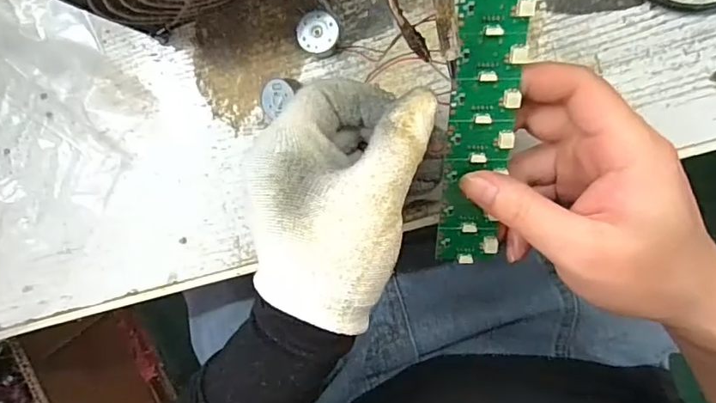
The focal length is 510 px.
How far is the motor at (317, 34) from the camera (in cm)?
29.2
